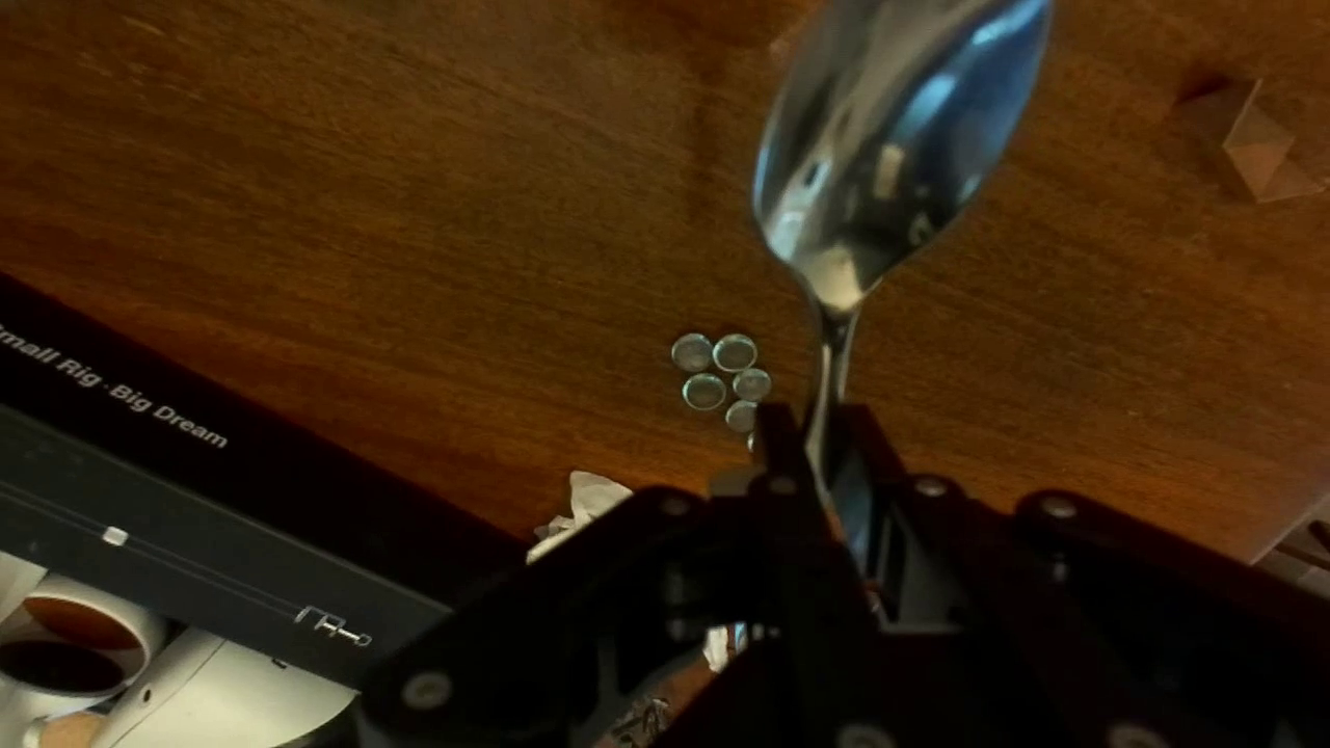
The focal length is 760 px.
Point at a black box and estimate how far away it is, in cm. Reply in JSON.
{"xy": [178, 436], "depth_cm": 33.4}
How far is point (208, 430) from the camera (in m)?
0.346
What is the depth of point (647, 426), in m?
0.394
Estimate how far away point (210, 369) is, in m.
0.363
